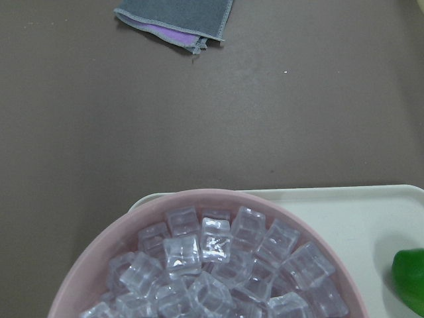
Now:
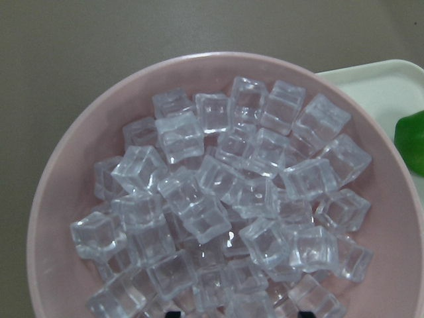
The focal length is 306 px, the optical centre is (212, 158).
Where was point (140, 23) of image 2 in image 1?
[178, 110]
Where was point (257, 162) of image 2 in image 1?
[247, 286]
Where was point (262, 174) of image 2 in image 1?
[250, 297]
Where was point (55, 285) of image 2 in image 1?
out of view
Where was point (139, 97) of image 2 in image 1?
[156, 212]
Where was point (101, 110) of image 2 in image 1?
[122, 223]
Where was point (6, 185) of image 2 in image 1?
[40, 241]
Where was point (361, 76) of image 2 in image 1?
[373, 194]
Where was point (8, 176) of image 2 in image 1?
[43, 233]
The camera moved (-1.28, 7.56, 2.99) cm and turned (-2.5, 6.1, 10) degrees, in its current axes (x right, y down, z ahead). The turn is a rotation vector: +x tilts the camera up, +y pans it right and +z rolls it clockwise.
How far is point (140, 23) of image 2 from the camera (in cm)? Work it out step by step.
In image 1: (178, 110)
Lens distortion: small
Corrected for the turn = (178, 110) rotated by (2.5, -6.1, -10) degrees = (135, 105)
Shift in y = 105 − 23 = 82 px
Pixels from centre = 105 − 158 = -53 px
Depth = (focal length × move down − pixels from centre × move ahead) / shift = (306 × 7.56 − (-53) × 2.99) / 82 = (2313.36 − (-158.47)) / 82 = 2471.83 / 82 = 30.1 cm
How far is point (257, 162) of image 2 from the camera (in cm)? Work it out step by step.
In image 1: (247, 286)
Lens distortion: small
Corrected for the turn = (247, 286) rotated by (2.5, -6.1, -10) degrees = (234, 264)
Shift in y = 264 − 162 = 102 px
Pixels from centre = 264 − 158 = 106 px
Depth = (focal length × move down − pixels from centre × move ahead) / shift = (306 × 7.56 − 106 × 2.99) / 102 = (2313.36 − 316.94) / 102 = 1996.42 / 102 = 19.6 cm
